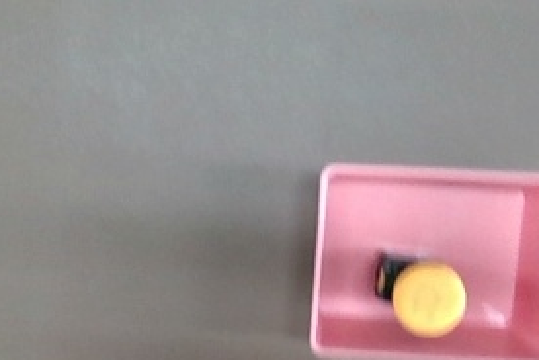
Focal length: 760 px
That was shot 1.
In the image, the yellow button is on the right.
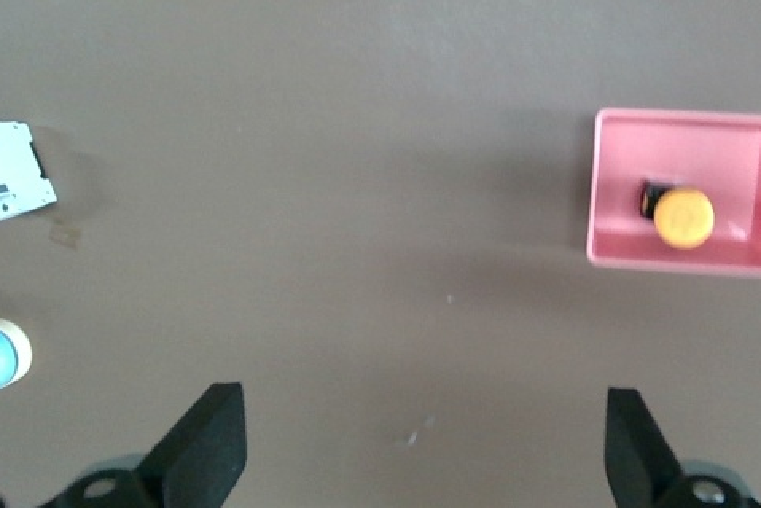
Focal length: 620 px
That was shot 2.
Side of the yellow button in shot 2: right.
